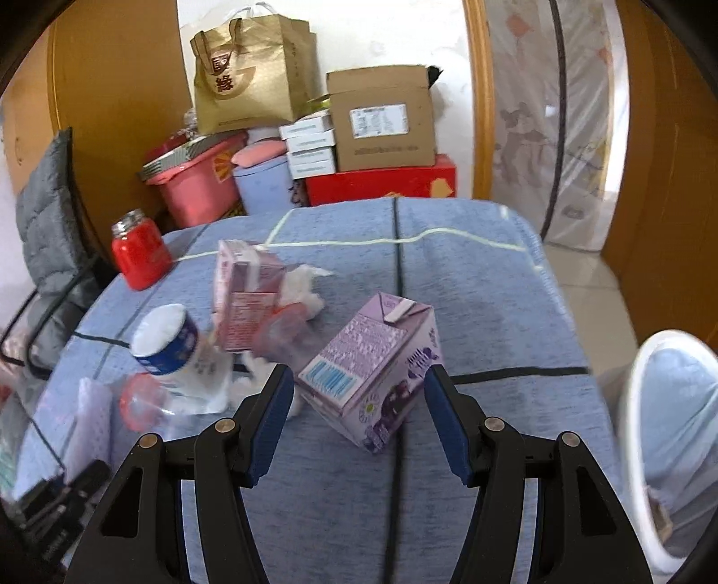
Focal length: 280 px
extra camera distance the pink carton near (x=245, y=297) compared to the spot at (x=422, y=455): 39 mm.
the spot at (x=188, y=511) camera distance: 107 mm.
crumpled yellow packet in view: False.
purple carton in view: True.
